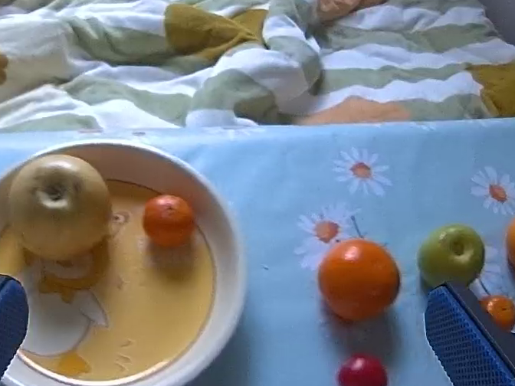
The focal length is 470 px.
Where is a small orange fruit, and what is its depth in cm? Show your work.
Location: (357, 272)
Endpoints: (322, 296), (394, 260)
Size in pixels = √((394 - 322)² + (296 - 260)²) = 80 px
Physical size ≈ 5.3 cm
Distance from the camera = focal length × physical size / size in pixels = 470 × 5.3 / 80 = 31.1 cm
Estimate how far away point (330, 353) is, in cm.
29.5
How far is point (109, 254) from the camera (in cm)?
32.1
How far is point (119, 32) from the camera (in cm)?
74.2
